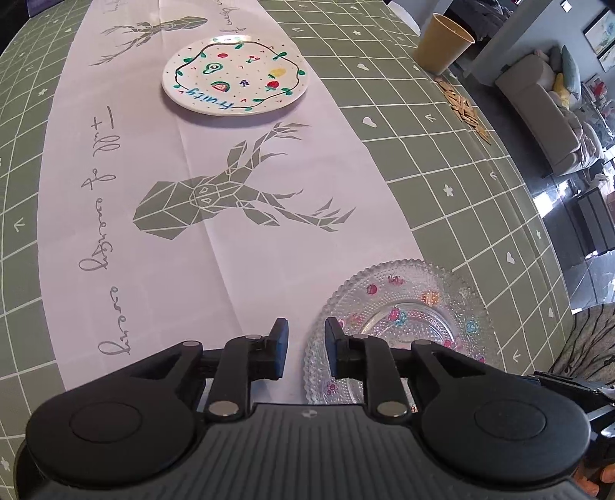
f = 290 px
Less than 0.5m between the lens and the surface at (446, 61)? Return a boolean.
true
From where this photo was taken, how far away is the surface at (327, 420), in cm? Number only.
5.8
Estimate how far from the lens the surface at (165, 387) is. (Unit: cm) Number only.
6.4
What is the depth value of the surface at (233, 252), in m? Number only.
0.185
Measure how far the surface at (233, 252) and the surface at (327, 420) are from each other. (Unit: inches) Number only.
5.7
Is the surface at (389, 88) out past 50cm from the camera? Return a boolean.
false
